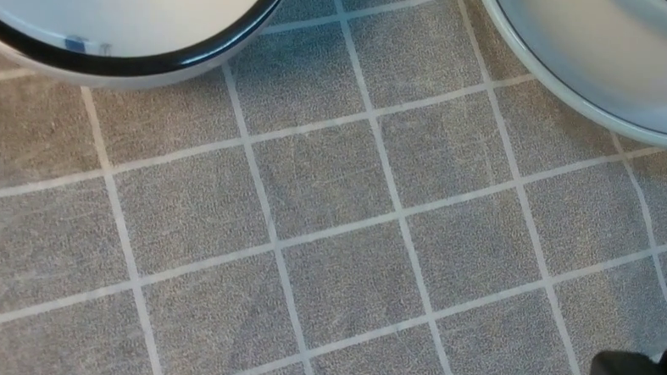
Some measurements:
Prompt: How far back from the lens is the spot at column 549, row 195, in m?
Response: 0.293 m

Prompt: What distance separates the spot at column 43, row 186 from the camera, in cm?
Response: 25.5 cm

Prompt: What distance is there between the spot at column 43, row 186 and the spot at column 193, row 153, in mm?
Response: 50 mm

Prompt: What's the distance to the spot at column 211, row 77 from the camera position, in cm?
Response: 27.5 cm

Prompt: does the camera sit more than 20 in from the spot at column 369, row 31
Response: No

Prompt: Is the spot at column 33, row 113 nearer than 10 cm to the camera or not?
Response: No

